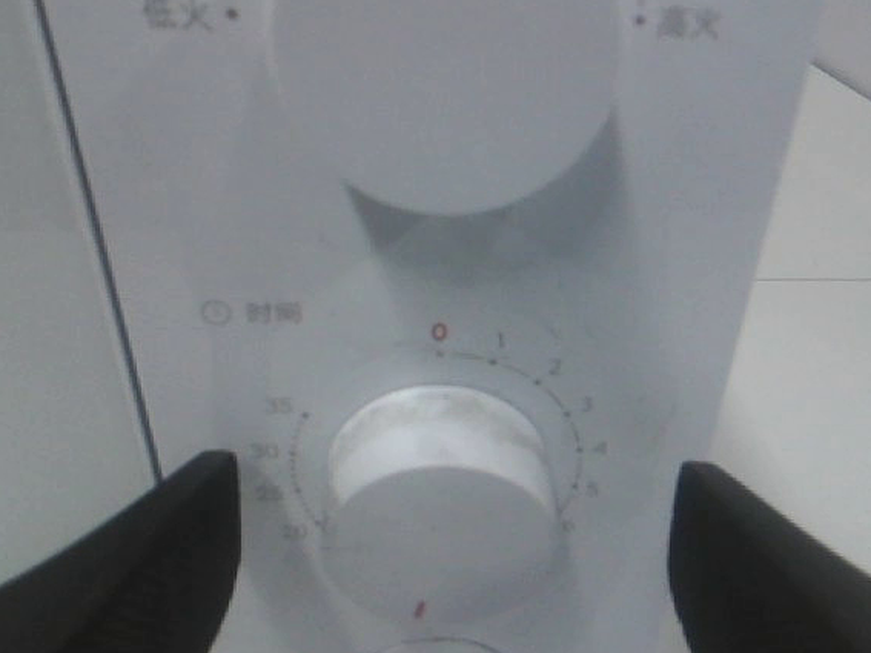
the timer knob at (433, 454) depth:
11 centimeters
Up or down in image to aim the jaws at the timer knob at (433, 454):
up
